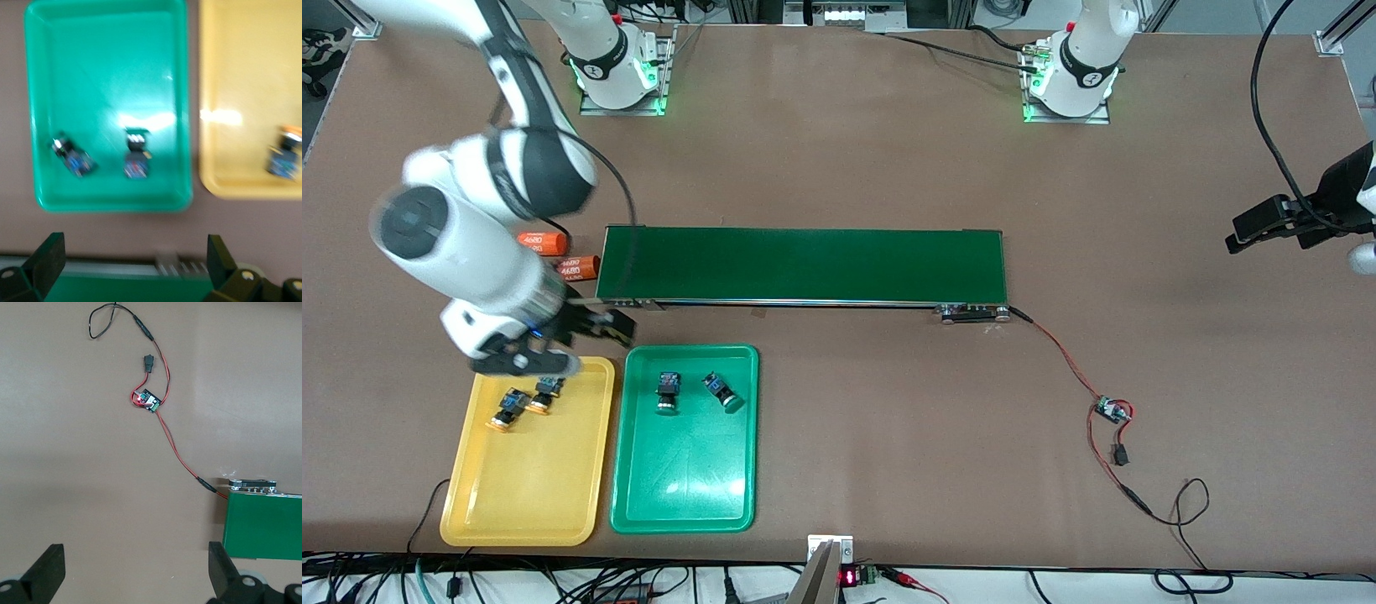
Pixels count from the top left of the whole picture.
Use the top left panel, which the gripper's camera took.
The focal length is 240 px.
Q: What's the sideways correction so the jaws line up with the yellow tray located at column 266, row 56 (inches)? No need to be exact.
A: Right 7 in.
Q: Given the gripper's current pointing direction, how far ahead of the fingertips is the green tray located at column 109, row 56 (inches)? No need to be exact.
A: Roughly 10 in.
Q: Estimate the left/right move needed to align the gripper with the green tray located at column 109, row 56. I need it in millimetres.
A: Left 61 mm.
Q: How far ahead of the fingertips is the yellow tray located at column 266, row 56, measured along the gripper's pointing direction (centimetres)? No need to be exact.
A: Roughly 24 cm.
